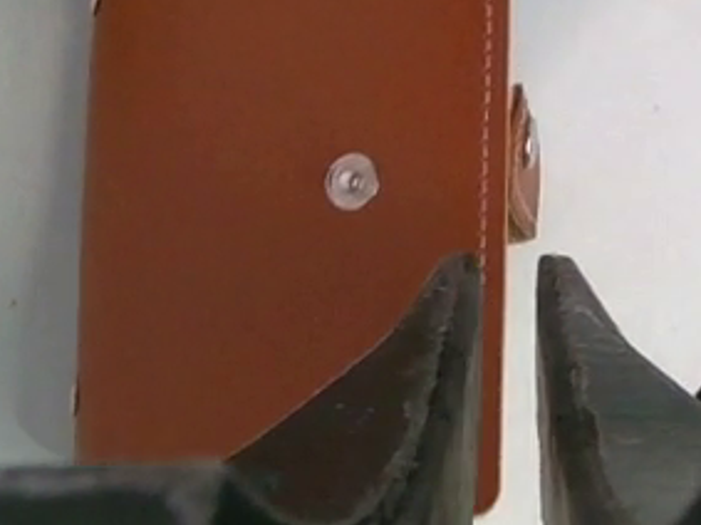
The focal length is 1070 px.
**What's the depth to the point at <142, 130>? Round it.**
It's roughly 19 centimetres from the lens.

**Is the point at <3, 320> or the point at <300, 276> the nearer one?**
the point at <300, 276>

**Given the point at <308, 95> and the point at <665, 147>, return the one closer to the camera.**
The point at <308, 95>, it seems.

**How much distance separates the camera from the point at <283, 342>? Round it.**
It's 18 centimetres away.

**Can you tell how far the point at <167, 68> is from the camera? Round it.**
Around 19 centimetres.

